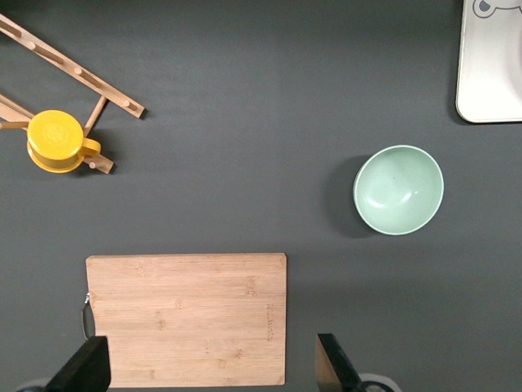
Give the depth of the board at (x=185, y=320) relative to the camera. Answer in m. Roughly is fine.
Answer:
About 0.61 m
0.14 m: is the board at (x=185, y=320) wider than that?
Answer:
Yes
